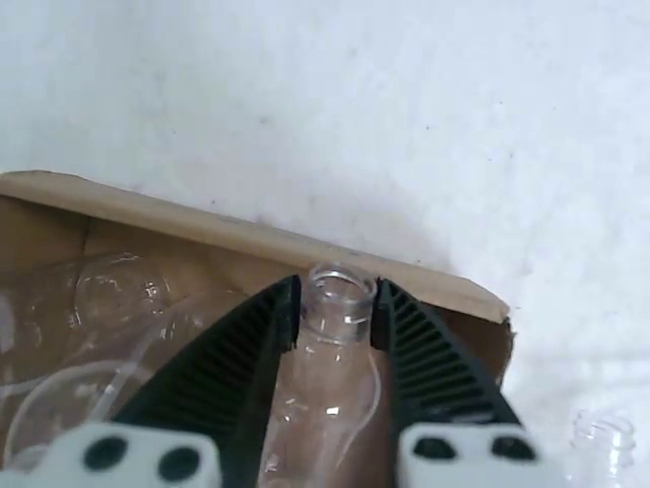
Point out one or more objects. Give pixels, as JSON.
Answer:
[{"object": "uncapped clear bottle", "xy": [327, 398]}]

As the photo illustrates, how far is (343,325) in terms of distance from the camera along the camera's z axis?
14.0cm

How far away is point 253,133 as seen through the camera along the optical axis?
193 millimetres

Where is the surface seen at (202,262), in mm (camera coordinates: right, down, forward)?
(-57, 8, 199)

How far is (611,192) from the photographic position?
0.620 feet

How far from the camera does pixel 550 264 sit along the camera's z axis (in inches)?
7.50

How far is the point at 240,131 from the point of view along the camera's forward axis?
0.19 metres

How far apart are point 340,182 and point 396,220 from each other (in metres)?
0.03

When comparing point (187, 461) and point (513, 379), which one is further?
point (513, 379)

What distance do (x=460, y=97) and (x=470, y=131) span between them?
1.5cm

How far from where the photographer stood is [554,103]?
0.19 m

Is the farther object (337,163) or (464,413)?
(337,163)

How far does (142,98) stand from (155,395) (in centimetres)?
14.8

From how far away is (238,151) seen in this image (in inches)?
7.62

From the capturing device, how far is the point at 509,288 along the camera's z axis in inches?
7.51

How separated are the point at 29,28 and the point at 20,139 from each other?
48 mm

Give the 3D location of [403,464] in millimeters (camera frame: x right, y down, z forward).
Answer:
(11, 35, 73)

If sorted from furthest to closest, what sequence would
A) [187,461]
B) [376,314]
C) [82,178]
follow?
[82,178] → [376,314] → [187,461]
